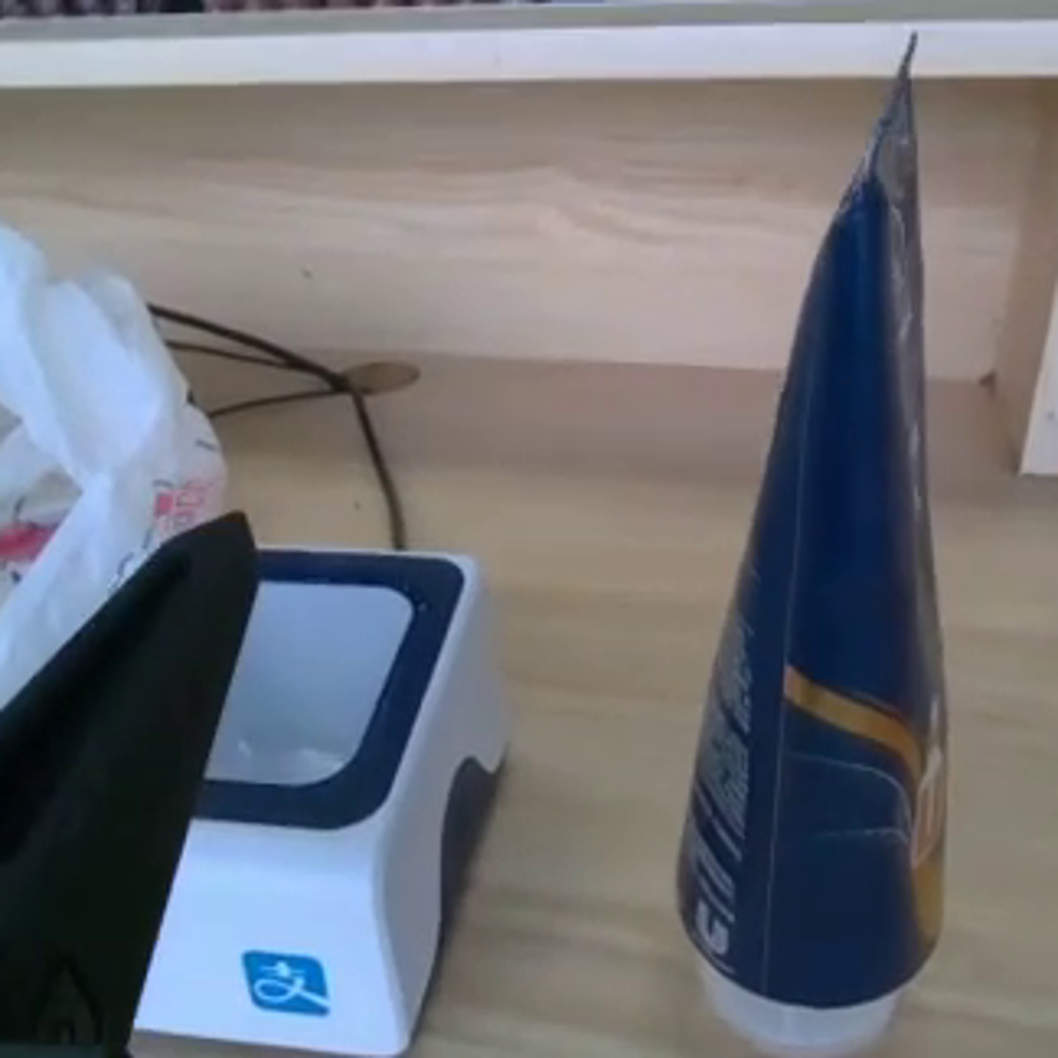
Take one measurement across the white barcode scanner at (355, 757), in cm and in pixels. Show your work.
True size ≈ 12.3 cm
Opposite edges: (278, 1042), (411, 554)
Apparent size = √((411 − 278)² + (1042 − 554)²) = 506 px
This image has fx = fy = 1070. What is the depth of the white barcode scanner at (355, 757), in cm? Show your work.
Distance from the camera = focal length × true size / apparent size = 1070 × 12.3 / 506 = 26.0 cm
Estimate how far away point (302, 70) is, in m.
0.439
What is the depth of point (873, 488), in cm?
14.0
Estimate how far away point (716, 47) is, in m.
0.403
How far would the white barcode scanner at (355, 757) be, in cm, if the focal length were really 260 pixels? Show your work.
Distance from the camera = focal length × true size / apparent size = 260 × 12.3 / 506 = 6.3 cm
